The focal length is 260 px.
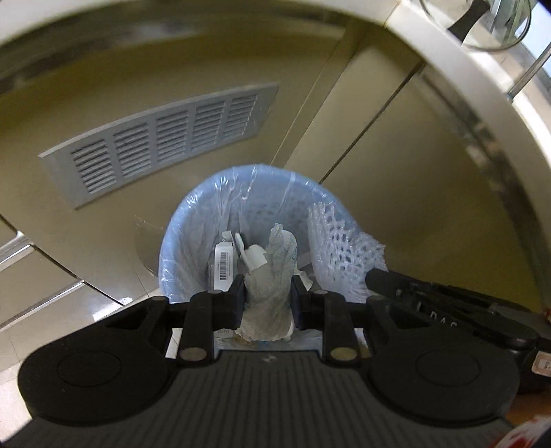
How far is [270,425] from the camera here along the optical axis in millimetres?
39

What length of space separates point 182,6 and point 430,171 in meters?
0.278

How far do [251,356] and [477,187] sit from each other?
0.269m

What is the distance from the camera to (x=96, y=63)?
0.101 m

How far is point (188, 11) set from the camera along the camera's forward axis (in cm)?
10.7

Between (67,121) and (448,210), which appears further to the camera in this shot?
(448,210)

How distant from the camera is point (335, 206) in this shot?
31.8 centimetres

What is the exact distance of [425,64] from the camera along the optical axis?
18.4cm

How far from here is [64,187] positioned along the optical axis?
162 millimetres

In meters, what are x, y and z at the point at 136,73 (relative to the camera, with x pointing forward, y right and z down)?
(0.128, -0.085, -0.093)

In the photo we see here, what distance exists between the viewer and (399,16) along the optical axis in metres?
0.165

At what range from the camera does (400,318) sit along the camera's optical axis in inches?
3.14

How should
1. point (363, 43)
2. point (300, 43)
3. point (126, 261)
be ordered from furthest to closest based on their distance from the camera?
point (126, 261) → point (363, 43) → point (300, 43)

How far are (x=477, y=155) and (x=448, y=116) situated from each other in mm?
49

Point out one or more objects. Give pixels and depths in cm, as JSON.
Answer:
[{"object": "lined bin", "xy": [207, 213], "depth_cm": 29.2}]

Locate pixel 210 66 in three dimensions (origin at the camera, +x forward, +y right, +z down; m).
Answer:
(0.164, -0.044, -0.114)

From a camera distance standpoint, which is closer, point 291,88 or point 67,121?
point 67,121

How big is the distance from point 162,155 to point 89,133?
0.084 metres
